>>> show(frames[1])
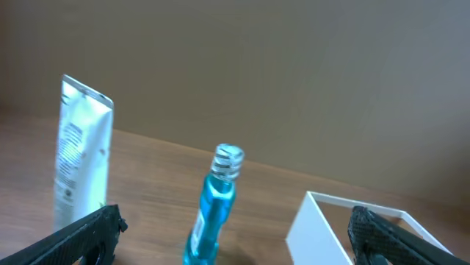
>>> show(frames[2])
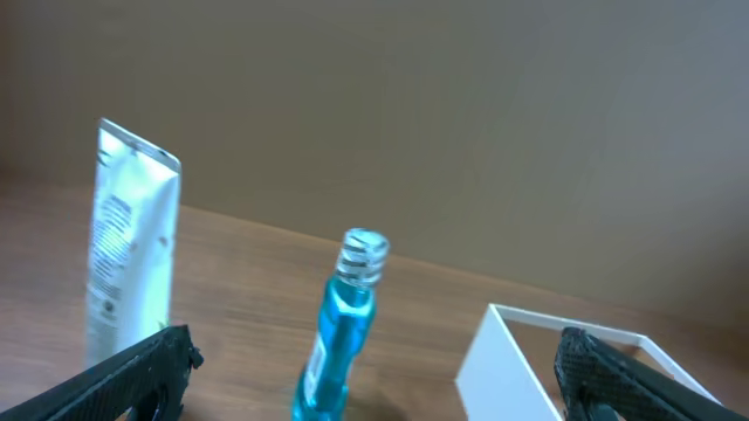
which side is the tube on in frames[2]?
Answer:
Left.
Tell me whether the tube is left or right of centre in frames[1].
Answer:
Left.
